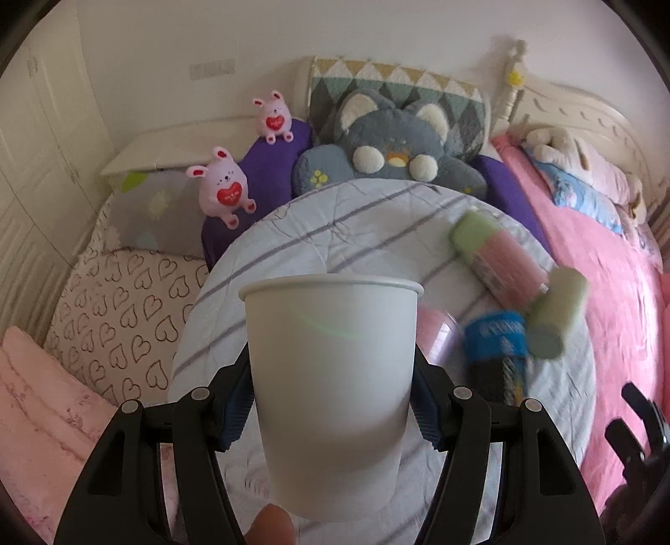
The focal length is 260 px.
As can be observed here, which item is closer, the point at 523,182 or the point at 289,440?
the point at 289,440

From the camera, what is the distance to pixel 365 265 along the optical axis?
29.3cm

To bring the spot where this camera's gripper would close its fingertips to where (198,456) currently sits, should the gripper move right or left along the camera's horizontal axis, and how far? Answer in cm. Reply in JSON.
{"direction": "left", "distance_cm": 3.2}

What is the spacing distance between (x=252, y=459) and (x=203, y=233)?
1.628 ft

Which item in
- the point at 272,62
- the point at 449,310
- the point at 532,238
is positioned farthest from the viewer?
the point at 272,62

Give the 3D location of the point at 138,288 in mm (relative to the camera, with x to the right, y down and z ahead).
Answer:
(-680, 43, 740)

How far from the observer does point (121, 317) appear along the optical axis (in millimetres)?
675

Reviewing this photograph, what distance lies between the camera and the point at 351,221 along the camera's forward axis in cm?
33.0

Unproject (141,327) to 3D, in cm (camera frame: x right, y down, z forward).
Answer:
(-61.1, 16.6, 66.6)

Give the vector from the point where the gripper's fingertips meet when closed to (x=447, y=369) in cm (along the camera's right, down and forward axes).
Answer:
(11.9, 5.8, 9.7)

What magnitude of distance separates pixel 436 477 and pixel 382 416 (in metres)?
0.185

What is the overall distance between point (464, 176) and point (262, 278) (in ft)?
2.382

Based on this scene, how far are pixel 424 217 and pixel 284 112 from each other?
599 mm

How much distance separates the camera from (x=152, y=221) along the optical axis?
2.532 feet

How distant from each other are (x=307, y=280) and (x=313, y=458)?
0.061 metres

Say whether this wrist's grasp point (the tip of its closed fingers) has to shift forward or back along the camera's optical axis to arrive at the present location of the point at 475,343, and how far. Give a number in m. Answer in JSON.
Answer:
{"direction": "forward", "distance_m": 0.074}

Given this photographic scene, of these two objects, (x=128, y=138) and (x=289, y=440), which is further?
(x=128, y=138)

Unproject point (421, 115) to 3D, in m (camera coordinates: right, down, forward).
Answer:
(0.301, -0.522, 0.681)

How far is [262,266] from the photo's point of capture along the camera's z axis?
0.287 meters

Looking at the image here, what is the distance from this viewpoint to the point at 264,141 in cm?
70.1

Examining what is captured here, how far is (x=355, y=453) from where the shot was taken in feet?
0.236

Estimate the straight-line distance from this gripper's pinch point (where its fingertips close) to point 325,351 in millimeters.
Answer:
60

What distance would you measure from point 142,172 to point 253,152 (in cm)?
65.6

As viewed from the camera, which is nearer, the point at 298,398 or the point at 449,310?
the point at 298,398

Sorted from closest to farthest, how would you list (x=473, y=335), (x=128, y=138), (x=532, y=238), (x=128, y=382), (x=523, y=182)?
(x=473, y=335), (x=532, y=238), (x=128, y=382), (x=523, y=182), (x=128, y=138)

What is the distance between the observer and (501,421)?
5.9cm

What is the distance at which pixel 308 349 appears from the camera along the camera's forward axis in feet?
0.237
